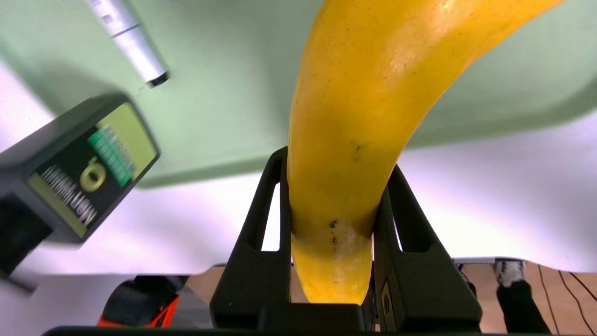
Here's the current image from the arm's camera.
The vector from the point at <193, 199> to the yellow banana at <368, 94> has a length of 0.273 meters.
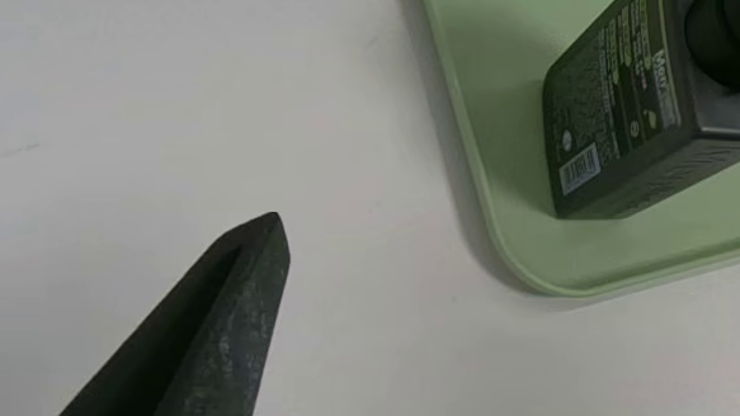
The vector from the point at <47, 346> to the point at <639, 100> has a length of 0.204 meters.
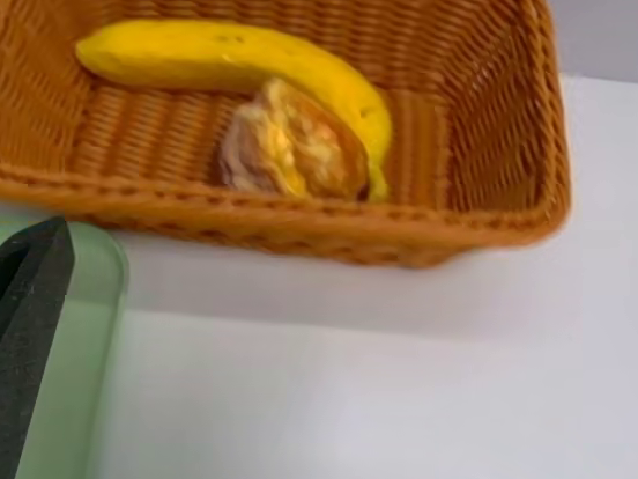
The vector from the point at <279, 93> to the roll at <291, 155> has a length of 0.035 meters.
